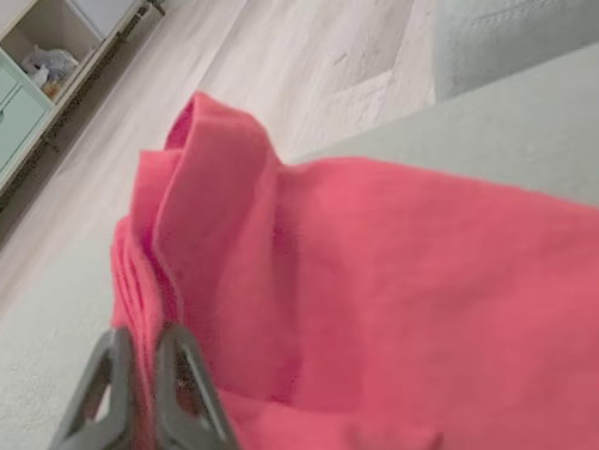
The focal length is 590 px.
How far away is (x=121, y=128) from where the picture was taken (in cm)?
210.0

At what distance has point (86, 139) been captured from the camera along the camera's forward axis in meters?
2.309

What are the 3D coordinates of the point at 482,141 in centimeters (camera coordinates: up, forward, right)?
(3.7, 30.6, 8.0)

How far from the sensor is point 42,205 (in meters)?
2.068

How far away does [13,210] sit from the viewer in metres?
2.254

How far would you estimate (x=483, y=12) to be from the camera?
49.4 cm

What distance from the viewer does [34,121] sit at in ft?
7.197

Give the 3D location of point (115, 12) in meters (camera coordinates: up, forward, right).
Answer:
(0.974, 2.683, -0.829)

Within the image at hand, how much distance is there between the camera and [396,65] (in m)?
1.249

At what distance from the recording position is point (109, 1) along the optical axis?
266.7cm

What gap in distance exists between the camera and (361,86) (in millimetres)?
1269

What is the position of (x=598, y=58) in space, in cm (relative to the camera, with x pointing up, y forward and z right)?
(7.4, 31.7, 13.1)
